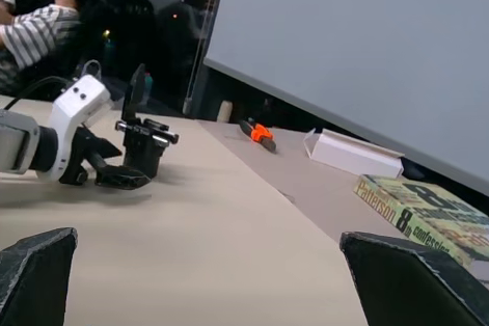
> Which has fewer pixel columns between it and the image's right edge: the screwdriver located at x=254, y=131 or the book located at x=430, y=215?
the book
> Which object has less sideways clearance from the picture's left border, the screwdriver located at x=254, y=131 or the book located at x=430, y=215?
the screwdriver
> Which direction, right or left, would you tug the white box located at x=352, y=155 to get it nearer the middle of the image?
left
